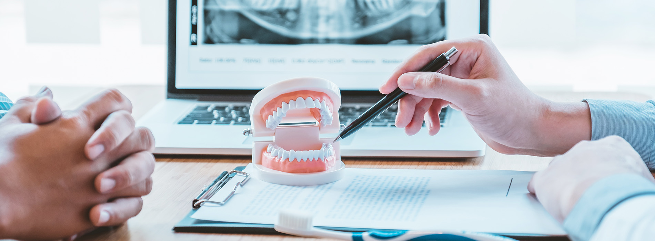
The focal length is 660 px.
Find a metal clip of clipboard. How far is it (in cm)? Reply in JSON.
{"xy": [217, 187], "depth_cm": 49.1}
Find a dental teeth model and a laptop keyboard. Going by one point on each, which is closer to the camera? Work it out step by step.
Dental teeth model: at (296, 132), depth ~ 52.9 cm
Laptop keyboard: at (244, 116), depth ~ 71.4 cm
Comparison: 52.9 < 71.4
Closer: dental teeth model
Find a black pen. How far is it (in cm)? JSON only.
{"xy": [393, 97], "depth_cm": 54.3}
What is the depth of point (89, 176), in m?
0.413
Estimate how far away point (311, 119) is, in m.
0.533
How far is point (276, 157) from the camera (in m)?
0.517
